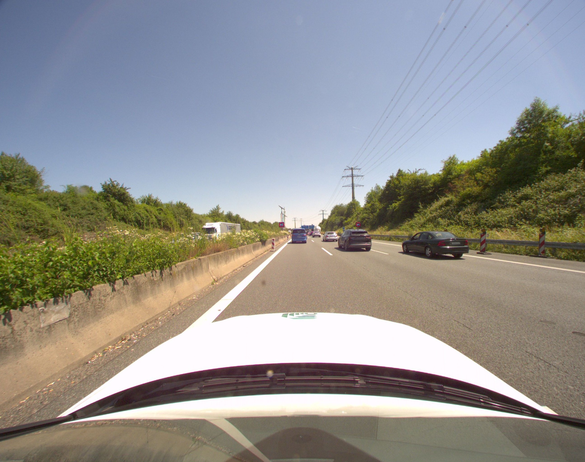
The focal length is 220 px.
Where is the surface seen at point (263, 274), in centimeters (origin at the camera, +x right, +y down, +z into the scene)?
(-117, 158, 782)

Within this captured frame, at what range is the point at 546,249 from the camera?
11.6 metres

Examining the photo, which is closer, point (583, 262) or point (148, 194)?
point (583, 262)

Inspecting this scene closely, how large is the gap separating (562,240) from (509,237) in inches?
106

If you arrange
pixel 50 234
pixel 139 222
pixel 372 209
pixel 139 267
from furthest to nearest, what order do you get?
1. pixel 372 209
2. pixel 139 222
3. pixel 50 234
4. pixel 139 267

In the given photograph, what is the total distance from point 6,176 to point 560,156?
175 feet

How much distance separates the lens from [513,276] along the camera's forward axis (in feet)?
22.4

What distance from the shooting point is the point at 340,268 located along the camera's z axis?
8733mm

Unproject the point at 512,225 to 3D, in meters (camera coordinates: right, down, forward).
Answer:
(16.63, -0.35, 16.87)

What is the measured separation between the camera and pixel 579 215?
13530mm

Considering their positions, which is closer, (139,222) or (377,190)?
(139,222)

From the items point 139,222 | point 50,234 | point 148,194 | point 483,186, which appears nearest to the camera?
point 50,234

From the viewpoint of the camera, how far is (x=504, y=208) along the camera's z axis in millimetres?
19433

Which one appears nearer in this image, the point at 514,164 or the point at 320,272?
the point at 320,272

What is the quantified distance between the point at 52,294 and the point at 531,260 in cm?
1528

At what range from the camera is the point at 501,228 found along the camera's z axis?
18.1m

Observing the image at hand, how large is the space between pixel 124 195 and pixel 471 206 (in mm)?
47998

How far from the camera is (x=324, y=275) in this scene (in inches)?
289

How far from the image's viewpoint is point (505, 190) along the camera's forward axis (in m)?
21.6

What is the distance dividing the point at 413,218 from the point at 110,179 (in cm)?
5101

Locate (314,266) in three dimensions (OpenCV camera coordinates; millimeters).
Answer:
(732, 1550, 9217)

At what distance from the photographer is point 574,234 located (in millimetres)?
10505

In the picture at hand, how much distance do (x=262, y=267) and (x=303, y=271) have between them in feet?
6.38
